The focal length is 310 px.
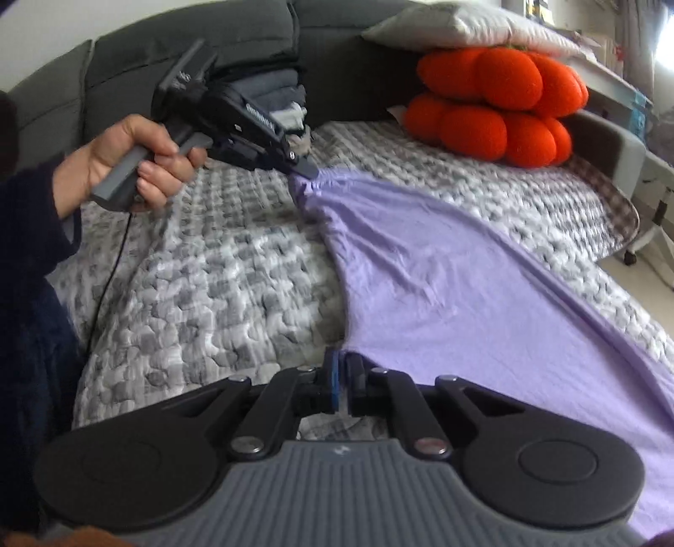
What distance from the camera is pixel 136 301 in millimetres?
223

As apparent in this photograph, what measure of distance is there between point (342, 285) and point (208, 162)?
44.3cm

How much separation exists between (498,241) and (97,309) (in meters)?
0.40

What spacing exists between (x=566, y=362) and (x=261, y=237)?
27.2cm

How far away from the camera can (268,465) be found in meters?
0.05

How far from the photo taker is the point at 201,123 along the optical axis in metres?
0.24

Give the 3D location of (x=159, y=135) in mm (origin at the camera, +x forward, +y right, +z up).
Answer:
(221, -156, 127)

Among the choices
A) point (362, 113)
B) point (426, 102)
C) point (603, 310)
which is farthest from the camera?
point (362, 113)

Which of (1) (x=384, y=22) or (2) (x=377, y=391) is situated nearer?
(2) (x=377, y=391)

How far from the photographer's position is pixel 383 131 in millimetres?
641

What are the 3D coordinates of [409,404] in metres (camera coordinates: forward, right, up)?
(0.076, 0.019, -0.032)

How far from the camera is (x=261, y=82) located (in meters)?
0.44

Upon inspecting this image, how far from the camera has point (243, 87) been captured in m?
0.44

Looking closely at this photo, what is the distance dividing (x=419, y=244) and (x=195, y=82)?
24.5cm

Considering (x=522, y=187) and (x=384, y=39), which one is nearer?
(x=522, y=187)

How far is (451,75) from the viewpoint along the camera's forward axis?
17.78 inches

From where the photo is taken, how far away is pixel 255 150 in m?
0.31

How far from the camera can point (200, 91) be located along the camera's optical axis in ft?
0.73

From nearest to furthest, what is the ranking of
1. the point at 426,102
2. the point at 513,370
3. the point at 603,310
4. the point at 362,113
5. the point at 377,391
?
1. the point at 377,391
2. the point at 513,370
3. the point at 603,310
4. the point at 426,102
5. the point at 362,113

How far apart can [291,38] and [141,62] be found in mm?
383

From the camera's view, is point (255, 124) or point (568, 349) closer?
point (568, 349)

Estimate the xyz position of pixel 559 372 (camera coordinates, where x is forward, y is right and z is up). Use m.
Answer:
(0.150, 0.136, -0.057)

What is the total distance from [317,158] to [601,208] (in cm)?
57.0
